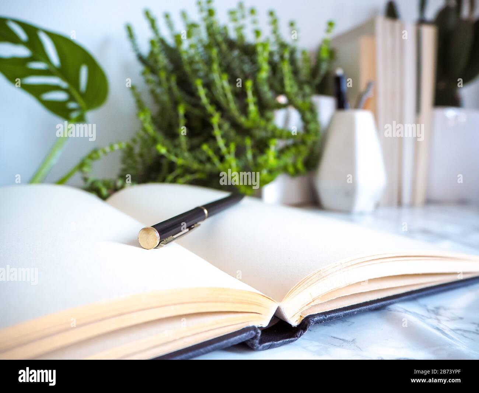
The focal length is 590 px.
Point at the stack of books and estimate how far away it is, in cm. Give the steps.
Position in the image: (396, 96)
Edges: (381, 17), (415, 204)
Size in pixels = √((415 - 381)² + (204 - 17)²) = 190 px
Real size ≈ 19.2 cm
Distance = focal length × real size / size in pixels = 590 × 19.2 / 190 = 59.6 cm
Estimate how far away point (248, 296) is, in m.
0.30
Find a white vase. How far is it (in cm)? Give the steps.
Position in the image: (301, 183)
Edges: (283, 204), (314, 95)
Size in pixels = √((314 - 283)² + (204 - 95)²) = 113 px
Real size ≈ 11.3 cm
Distance = focal length × real size / size in pixels = 590 × 11.3 / 113 = 59.0 cm
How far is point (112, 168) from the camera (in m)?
0.64
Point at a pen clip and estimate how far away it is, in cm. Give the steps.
Position in the image: (177, 235)
Edges: (156, 247), (199, 224)
Size in pixels = √((199 - 156)² + (247 - 224)²) = 49 px
Real size ≈ 2.7 cm
Distance = focal length × real size / size in pixels = 590 × 2.7 / 49 = 32.5 cm
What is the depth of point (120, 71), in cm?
64.0
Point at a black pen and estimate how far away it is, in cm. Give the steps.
Position in the image: (183, 223)
Edges: (140, 244), (241, 195)
Size in pixels = √((241 - 140)² + (244 - 195)²) = 112 px
Real size ≈ 6.5 cm
Distance = focal length × real size / size in pixels = 590 × 6.5 / 112 = 34.2 cm
